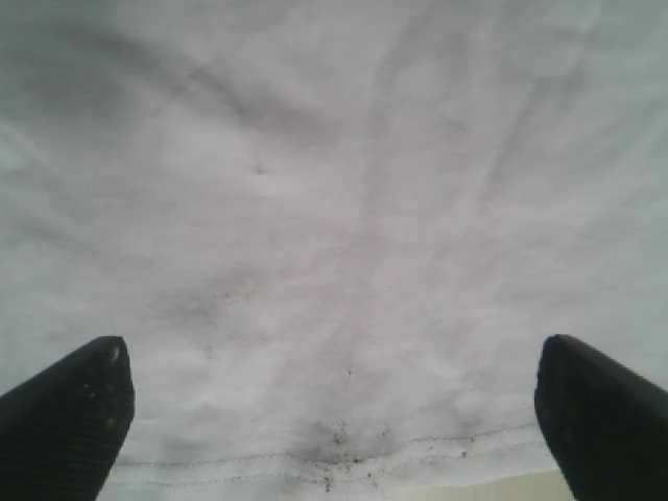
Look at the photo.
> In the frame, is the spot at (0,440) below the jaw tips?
yes
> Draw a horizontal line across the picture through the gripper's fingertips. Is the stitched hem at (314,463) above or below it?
below
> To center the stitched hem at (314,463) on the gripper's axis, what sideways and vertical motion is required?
0.7 cm left and 6.4 cm down
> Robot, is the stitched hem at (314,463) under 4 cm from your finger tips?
no
